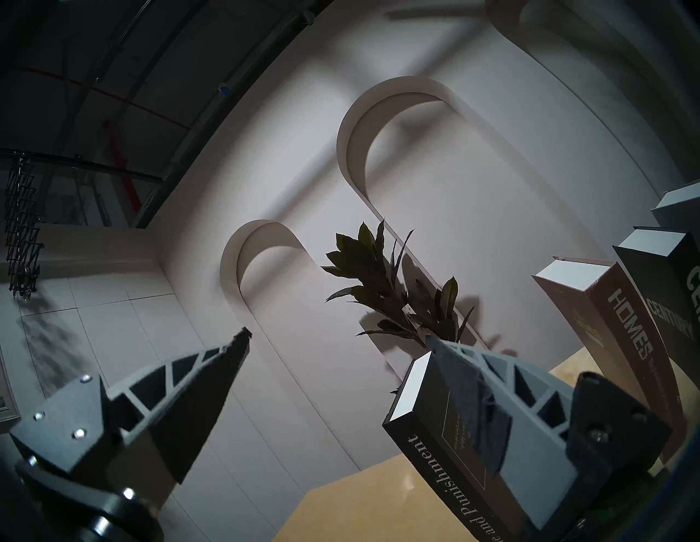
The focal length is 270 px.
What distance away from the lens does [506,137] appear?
50.51 inches

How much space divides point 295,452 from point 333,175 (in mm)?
1987

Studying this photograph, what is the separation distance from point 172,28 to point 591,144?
398.8 cm

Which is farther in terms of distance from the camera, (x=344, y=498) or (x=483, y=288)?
(x=483, y=288)

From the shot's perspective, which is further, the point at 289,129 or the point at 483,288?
the point at 289,129

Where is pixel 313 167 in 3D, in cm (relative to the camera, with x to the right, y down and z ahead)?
(-19.1, -66.0, 169.6)

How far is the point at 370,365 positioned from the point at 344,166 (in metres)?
1.349

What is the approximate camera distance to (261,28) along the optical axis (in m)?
2.755

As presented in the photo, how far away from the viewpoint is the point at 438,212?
161.3cm

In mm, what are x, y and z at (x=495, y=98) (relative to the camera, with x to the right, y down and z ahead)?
(831, -930, 1287)

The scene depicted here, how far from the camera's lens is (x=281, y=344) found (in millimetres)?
2062

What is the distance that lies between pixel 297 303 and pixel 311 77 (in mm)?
1594

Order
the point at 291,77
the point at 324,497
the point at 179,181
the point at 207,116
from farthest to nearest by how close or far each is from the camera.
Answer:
the point at 179,181
the point at 207,116
the point at 291,77
the point at 324,497

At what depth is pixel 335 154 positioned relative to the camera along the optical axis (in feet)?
5.379

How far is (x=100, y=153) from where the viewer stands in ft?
9.701

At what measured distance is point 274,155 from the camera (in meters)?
1.800

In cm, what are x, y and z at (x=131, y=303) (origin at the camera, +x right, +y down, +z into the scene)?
(-156.2, 25.5, 177.7)

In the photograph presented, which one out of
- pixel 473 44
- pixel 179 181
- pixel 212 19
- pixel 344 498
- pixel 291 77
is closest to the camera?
pixel 344 498

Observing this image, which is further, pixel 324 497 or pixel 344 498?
pixel 324 497

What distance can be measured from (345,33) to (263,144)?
95.1 cm

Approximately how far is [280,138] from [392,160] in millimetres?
786

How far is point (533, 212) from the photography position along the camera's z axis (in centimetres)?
140.2

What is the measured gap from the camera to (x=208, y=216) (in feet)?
6.710
